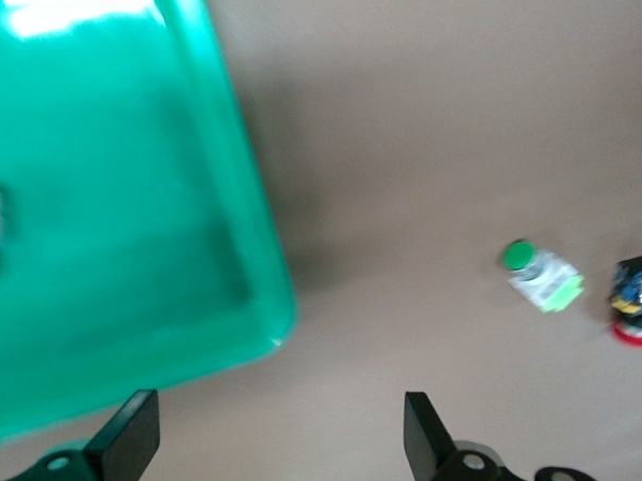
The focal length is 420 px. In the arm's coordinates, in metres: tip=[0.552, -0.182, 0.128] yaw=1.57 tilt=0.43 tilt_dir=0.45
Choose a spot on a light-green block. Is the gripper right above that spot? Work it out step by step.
Light-green block: at (566, 294)
Where the gripper would land: (257, 266)
Error right in the picture ~ 0.238 m
Error up in the picture ~ -0.057 m
Picture right, in the arm's axes = (cos(yaw), sin(yaw)) = (cos(1.57), sin(1.57)) = (0.001, 1.000)
Picture up, in the arm's axes = (-sin(yaw), cos(yaw)) = (-1.000, 0.001)
Move = error right * picture right + error up * picture up = 0.238 * (0.001, 1.000) + (-0.057) * (-1.000, 0.001) = (0.057, 0.238) m
New position = tip + move = (0.552, -0.182) + (0.057, 0.238) = (0.609, 0.056) m
Distance to move = sqrt(0.057**2 + 0.238**2) = 0.245 m
Lined up (within 0.02 m)? 0.245 >= 0.02, so no
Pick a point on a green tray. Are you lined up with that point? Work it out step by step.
Green tray: at (123, 194)
Where the gripper would land: (257, 266)
Error right in the picture ~ -0.075 m
Error up in the picture ~ 0.044 m
Picture right, in the arm's axes = (cos(yaw), sin(yaw)) = (cos(1.57), sin(1.57)) = (0.001, 1.000)
Picture up, in the arm's axes = (-sin(yaw), cos(yaw)) = (-1.000, 0.001)
Move = error right * picture right + error up * picture up = -0.075 * (0.001, 1.000) + 0.044 * (-1.000, 0.001) = (-0.044, -0.075) m
New position = tip + move = (0.552, -0.182) + (-0.044, -0.075) = (0.508, -0.257) m
Distance to move = sqrt((-0.044)**2 + (-0.075)**2) = 0.087 m
Lined up (within 0.02 m)? 0.087 >= 0.02, so no
